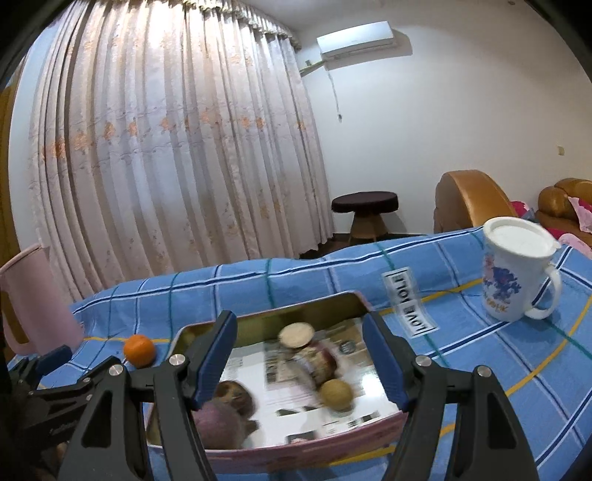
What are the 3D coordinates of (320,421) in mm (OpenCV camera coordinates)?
(18, 132, 144)

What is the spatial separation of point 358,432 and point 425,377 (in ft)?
0.22

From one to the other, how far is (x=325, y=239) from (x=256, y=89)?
1666 millimetres

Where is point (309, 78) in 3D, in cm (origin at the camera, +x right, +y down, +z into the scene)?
(12.7, -197.7, 197.6)

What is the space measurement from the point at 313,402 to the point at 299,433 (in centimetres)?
3.4

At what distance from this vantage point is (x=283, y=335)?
214mm

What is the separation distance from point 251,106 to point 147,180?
97.8cm

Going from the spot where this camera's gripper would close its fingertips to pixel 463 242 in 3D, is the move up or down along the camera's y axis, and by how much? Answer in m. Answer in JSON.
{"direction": "up", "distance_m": 0.055}

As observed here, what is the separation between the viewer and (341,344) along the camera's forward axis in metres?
0.22

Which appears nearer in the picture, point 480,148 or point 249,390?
point 249,390

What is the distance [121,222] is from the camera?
2.637 feet

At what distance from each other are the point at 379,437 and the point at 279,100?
2191mm

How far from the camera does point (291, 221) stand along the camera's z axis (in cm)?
200.6

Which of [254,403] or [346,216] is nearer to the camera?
[254,403]

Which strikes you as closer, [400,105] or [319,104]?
[400,105]

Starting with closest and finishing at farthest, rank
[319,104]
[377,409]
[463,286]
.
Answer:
[377,409] → [463,286] → [319,104]

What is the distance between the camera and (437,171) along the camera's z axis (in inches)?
73.12

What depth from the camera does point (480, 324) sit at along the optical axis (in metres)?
0.19

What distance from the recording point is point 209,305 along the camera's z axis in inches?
11.10

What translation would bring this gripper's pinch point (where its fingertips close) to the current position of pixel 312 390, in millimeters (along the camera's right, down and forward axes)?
(12, 83, 47)

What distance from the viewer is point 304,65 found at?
189.8cm

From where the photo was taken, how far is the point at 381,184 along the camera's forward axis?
7.233 ft

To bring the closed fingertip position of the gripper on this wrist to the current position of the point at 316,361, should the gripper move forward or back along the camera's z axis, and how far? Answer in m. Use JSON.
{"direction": "forward", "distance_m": 0.044}

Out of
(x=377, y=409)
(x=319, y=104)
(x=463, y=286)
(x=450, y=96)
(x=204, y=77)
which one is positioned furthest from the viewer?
(x=319, y=104)

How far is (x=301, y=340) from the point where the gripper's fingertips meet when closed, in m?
0.09

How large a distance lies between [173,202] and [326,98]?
1.97 m

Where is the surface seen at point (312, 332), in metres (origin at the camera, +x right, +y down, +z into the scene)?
(0.014, 0.075, 0.213)
